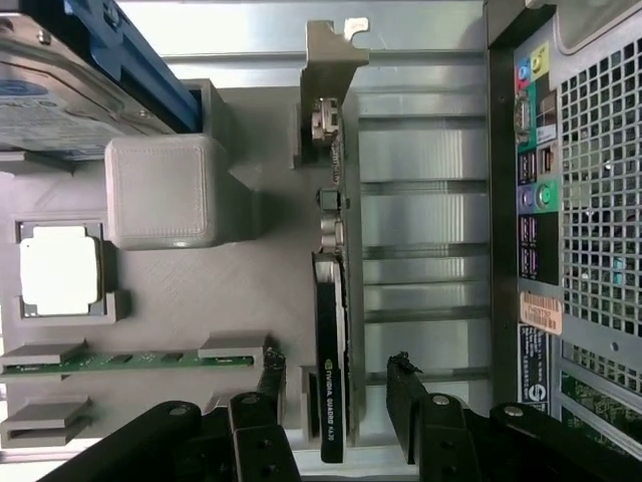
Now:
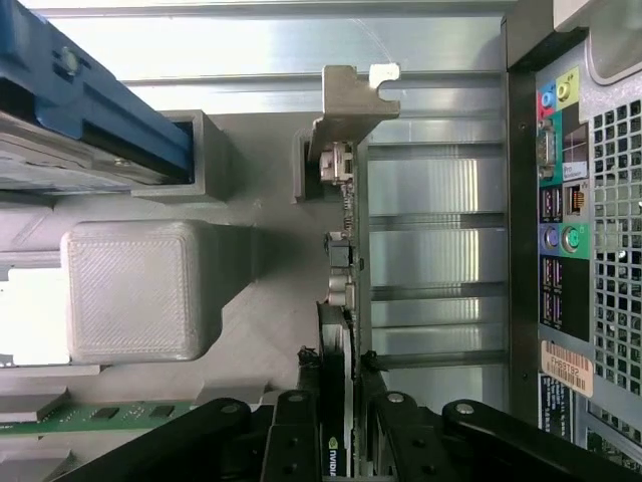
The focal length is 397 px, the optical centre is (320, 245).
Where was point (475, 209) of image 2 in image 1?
[461, 175]
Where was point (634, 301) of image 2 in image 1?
[593, 241]
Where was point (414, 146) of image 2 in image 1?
[405, 118]
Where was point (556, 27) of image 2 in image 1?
[527, 4]
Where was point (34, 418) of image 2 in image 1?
[58, 360]
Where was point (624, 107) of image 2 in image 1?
[584, 72]
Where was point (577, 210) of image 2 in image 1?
[549, 169]
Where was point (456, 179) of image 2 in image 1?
[443, 148]
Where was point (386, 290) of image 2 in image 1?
[378, 251]
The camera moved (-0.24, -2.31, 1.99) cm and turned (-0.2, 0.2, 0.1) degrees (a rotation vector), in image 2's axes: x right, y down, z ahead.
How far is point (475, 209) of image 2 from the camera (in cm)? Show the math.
Same point in image 1: (461, 175)
Lens distortion: small
Corrected for the turn = (461, 175) rotated by (0.2, -0.2, -0.1) degrees = (459, 173)
Disparity in y = 173 - 209 = -36 px
Pixels from centre = 173 - 245 = -72 px
Depth = (focal length * move down - pixels from centre * move ahead) / disparity = (397 * (-2.31) - (-72) * 1.99) / (-36) = (-917.07 - (-143.28)) / (-36) = -773.79 / (-36) = 21.5 cm
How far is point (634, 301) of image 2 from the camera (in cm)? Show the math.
Same point in image 1: (593, 241)
Lens distortion: small
Corrected for the turn = (593, 241) rotated by (0.2, -0.2, -0.1) degrees = (591, 239)
Disparity in y = 239 - 301 = -62 px
Pixels from centre = 239 - 245 = -6 px
Depth = (focal length * move down - pixels from centre * move ahead) / disparity = (397 * (-2.31) - (-6) * 1.99) / (-62) = (-917.07 - (-11.94)) / (-62) = -905.13 / (-62) = 14.6 cm
